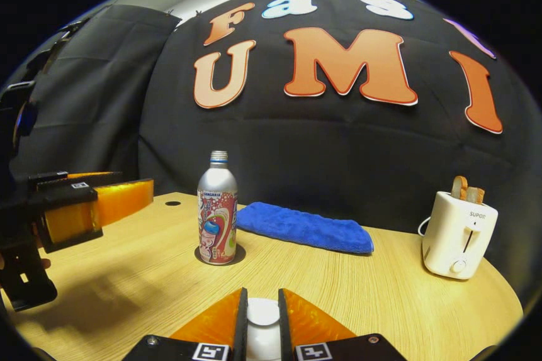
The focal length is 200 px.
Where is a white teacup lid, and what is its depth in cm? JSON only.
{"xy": [263, 313], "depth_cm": 11.3}
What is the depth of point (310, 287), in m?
0.262
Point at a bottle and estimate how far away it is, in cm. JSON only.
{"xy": [216, 216], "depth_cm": 27.6}
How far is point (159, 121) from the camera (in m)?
0.769
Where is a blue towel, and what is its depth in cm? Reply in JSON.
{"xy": [306, 228], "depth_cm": 43.9}
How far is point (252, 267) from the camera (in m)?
0.310
